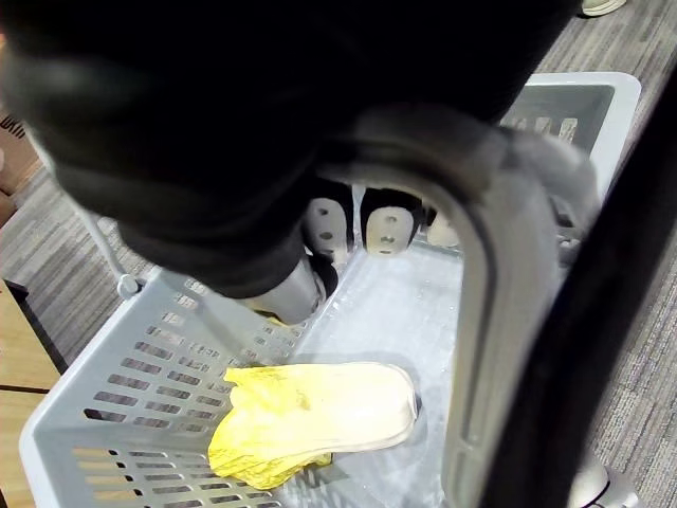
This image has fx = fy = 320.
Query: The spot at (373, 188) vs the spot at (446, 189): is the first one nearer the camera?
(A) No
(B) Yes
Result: A
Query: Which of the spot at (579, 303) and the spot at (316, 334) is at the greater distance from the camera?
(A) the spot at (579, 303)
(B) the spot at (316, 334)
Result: B
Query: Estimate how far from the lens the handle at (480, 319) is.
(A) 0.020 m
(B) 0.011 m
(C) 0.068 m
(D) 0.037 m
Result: C
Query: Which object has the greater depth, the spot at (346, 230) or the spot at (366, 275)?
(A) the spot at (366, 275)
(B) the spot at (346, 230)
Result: A
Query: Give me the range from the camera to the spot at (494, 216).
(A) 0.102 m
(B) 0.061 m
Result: B
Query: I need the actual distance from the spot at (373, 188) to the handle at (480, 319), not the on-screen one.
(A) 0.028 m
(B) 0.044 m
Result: B
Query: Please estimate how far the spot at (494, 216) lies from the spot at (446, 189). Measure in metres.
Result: 0.010 m
